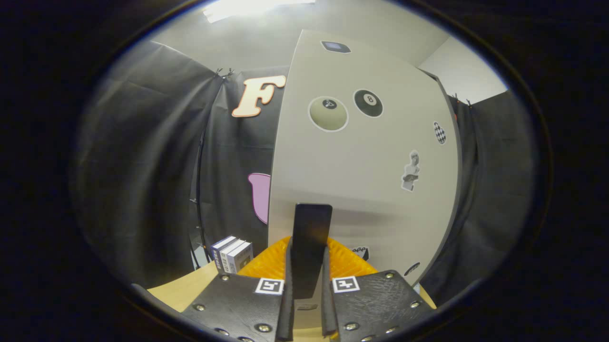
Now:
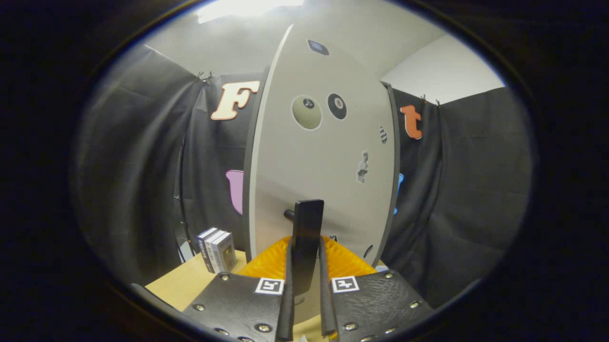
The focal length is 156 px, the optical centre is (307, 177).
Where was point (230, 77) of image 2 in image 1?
[251, 73]
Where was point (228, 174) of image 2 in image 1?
[251, 177]
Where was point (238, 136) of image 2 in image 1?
[262, 135]
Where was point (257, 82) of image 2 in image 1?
[282, 77]
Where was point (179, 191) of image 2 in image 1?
[196, 193]
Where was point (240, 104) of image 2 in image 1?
[263, 100]
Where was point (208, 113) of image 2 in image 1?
[228, 110]
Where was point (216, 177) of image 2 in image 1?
[237, 180]
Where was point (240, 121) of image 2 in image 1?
[264, 119]
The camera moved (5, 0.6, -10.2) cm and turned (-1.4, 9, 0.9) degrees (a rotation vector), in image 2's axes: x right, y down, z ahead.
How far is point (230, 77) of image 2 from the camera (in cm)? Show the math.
Same point in image 1: (251, 73)
Lens distortion: too large to triangulate
Depth by eye ≈ 76.2 cm
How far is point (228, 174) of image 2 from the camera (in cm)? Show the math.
Same point in image 1: (251, 177)
Lens distortion: too large to triangulate
Depth by eye ≈ 78.3 cm
